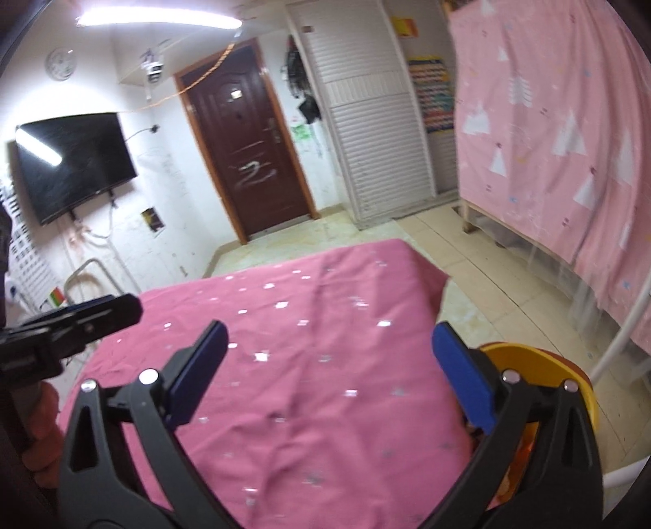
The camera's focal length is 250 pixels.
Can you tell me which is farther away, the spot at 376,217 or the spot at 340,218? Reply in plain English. Looks like the spot at 340,218.
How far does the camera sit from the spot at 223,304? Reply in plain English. Close to 0.33 m.
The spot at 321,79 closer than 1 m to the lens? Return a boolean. False
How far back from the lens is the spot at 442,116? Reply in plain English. About 1.75 m.
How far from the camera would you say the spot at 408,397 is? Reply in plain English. The camera is 0.16 m from the spot at 408,397.
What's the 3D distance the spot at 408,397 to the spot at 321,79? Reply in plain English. Looks like 1.93 m.
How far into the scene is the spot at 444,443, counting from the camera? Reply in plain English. Estimated at 0.12 m.
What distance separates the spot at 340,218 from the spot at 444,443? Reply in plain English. It comes to 2.38 m.
